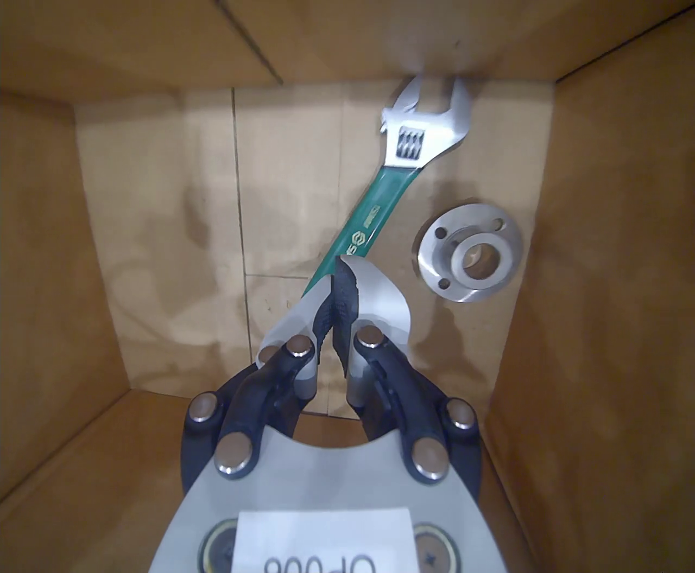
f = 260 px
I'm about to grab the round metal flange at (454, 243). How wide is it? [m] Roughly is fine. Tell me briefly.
Side to side, the width of the round metal flange at (454, 243) is about 0.06 meters.
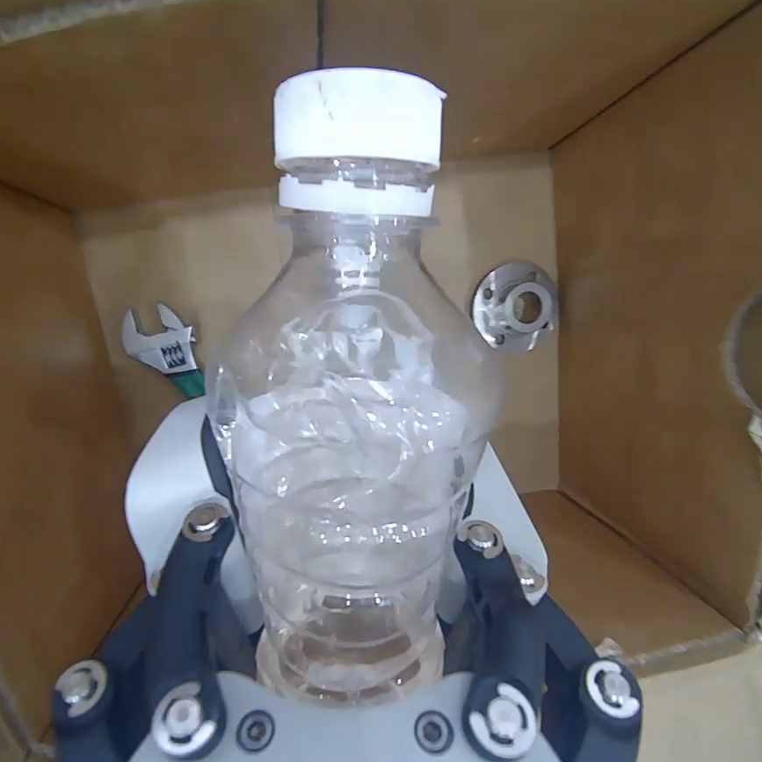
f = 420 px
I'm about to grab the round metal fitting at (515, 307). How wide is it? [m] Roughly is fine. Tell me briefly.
Side to side, the width of the round metal fitting at (515, 307) is about 0.06 meters.
